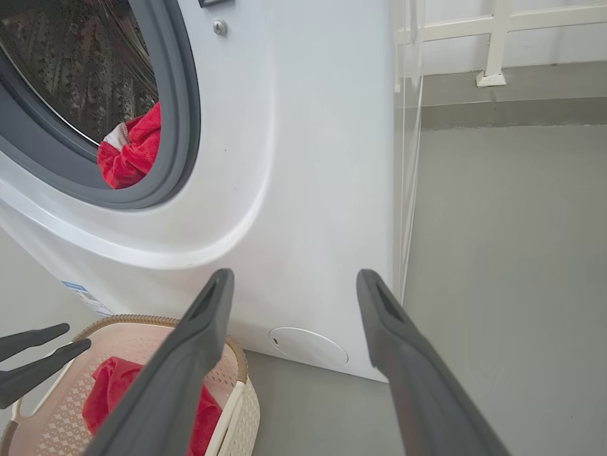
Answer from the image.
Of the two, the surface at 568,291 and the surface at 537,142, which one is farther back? The surface at 537,142
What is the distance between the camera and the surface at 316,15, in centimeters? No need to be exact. Approx. 14 centimeters
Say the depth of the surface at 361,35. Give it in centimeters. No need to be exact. Approx. 14 centimeters
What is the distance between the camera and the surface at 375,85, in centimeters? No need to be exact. Approx. 15 centimeters
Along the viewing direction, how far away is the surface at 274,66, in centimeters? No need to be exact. Approx. 16 centimeters
